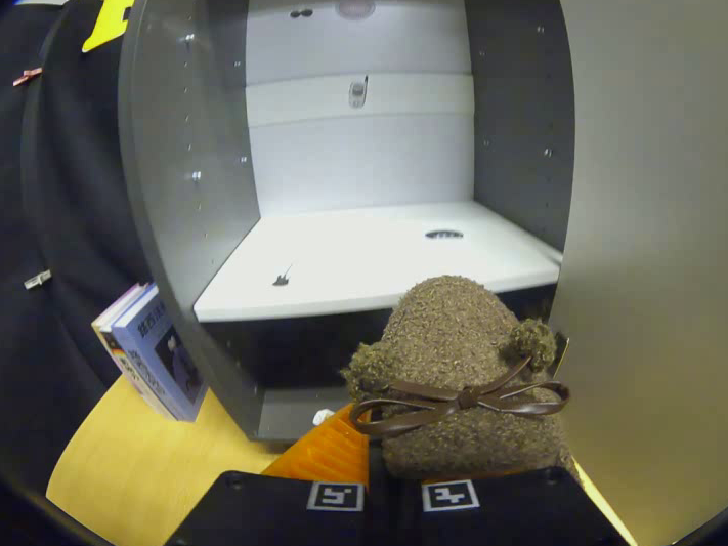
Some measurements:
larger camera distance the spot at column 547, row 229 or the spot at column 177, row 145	the spot at column 547, row 229
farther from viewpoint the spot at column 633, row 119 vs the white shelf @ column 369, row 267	the white shelf @ column 369, row 267
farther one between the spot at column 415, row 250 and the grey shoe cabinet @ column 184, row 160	the spot at column 415, row 250
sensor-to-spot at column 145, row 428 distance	43.0 centimeters
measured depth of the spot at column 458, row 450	9.1 centimeters
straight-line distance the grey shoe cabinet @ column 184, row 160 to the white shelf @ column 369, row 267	19.9 centimeters
